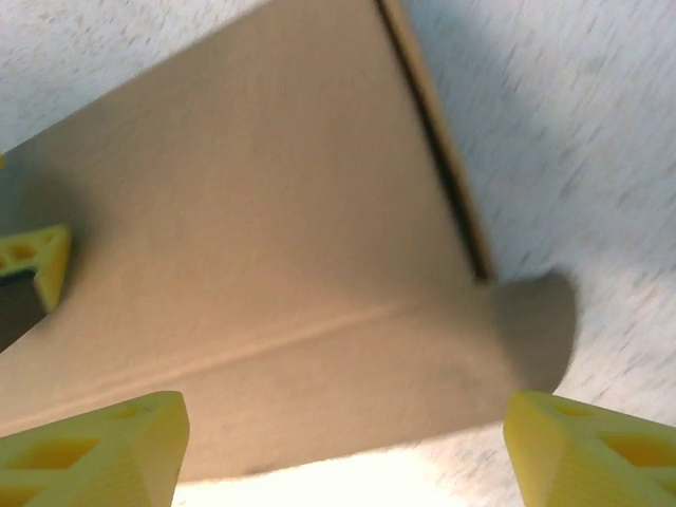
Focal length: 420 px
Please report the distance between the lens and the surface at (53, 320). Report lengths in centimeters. about 21.1 centimeters
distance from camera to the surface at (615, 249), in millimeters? about 186 millimeters
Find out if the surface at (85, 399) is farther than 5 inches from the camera yes
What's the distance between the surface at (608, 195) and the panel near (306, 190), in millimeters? about 138 millimeters
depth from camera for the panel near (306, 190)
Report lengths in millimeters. about 175 millimeters
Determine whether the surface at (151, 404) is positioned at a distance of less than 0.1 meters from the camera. yes
